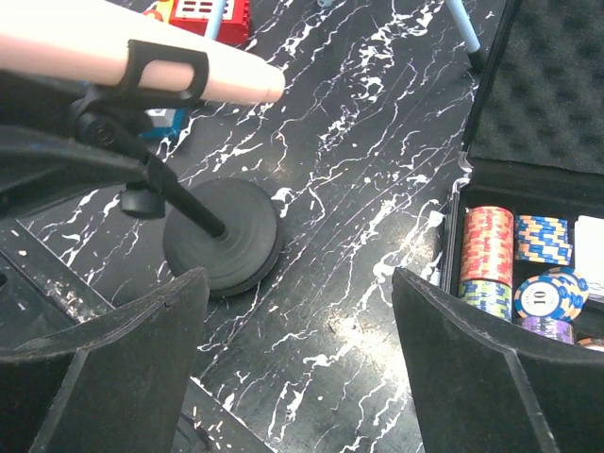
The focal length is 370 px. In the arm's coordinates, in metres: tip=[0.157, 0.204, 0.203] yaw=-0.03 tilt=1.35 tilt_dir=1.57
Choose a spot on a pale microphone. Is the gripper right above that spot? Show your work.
Pale microphone: at (72, 40)
Spot straight below the gripper: (324, 356)
Gap right in the image ≈ -0.079 m
Gap up in the image ≈ 0.076 m
Image right, in the arm's axes = (cos(yaw), sin(yaw)) = (cos(-0.03), sin(-0.03)) = (1.000, -0.030)
Image up, in the arm's axes = (-sin(yaw), cos(yaw)) = (0.030, 1.000)
Move = gap right * image right + gap up * image up = -0.079 * (1.000, -0.030) + 0.076 * (0.030, 1.000) = (-0.077, 0.078) m
New position = tip + move = (0.157, 0.204) + (-0.077, 0.078) = (0.080, 0.282) m
Distance to move = sqrt((-0.077)^2 + 0.078^2) = 0.110 m
Lined up (within 0.02 m)? 0.110 >= 0.02, so no
